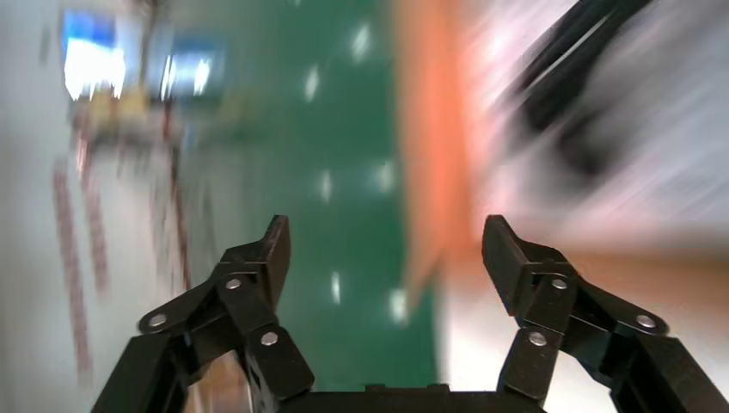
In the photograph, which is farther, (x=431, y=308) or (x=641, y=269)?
(x=431, y=308)

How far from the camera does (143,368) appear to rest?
0.083m

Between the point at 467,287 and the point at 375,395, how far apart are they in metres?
0.251

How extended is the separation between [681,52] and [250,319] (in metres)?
0.218

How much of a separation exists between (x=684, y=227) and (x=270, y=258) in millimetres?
196

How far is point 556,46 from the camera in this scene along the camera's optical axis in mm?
219

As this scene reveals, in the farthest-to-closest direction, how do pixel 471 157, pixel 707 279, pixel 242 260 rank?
pixel 471 157, pixel 707 279, pixel 242 260

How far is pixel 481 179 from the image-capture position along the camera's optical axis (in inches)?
10.97

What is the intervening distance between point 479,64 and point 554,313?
0.705ft

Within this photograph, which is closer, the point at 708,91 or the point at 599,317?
the point at 599,317

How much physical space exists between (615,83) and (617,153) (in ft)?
0.122

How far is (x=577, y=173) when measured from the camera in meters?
0.220

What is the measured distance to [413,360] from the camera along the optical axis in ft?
1.264

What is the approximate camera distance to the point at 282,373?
80mm

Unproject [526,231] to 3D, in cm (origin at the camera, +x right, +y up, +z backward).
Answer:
(11.0, -1.4, -25.5)

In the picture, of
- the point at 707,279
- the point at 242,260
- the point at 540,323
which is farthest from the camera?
the point at 707,279

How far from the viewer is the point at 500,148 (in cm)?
26.0

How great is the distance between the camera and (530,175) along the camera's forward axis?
9.64 inches

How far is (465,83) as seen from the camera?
27.6 centimetres

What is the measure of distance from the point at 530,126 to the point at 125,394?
244 millimetres

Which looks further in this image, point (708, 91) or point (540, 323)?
point (708, 91)

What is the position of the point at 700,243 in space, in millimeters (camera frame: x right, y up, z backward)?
(160, -16, -178)

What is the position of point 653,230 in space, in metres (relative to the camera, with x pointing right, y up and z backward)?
(0.150, -0.010, -0.192)
